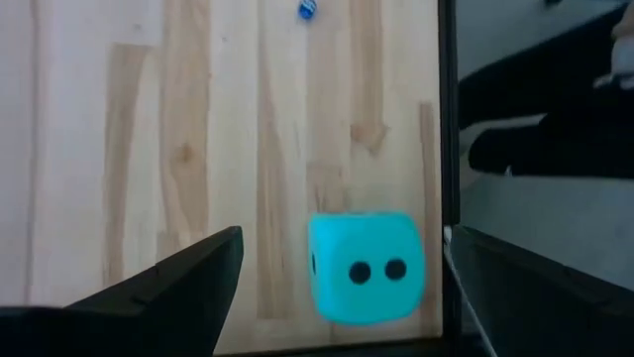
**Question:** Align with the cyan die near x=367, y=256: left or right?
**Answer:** Right

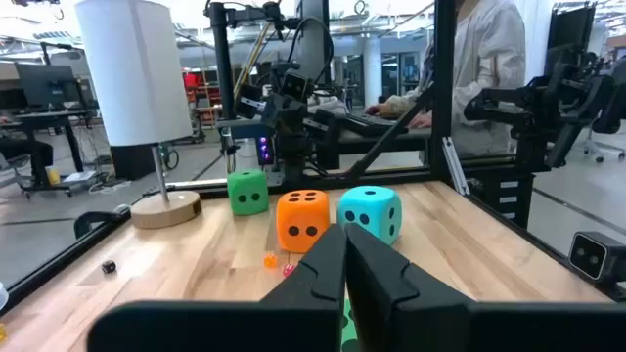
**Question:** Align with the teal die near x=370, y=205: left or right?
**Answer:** Right

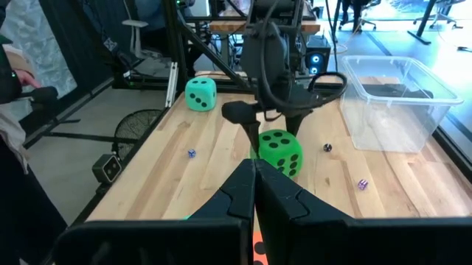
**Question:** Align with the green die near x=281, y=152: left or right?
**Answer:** Right

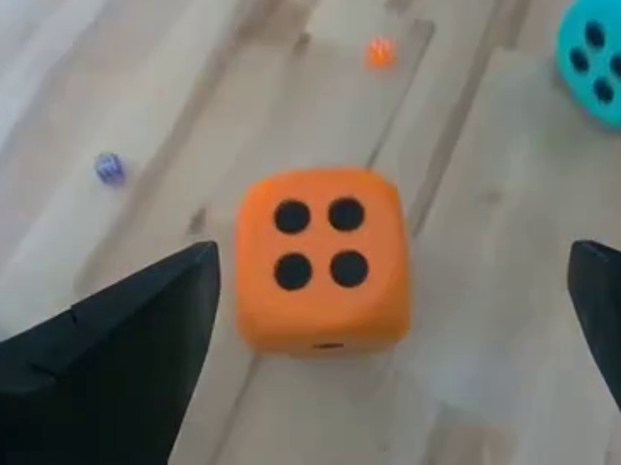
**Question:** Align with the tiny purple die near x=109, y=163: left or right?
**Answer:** Left

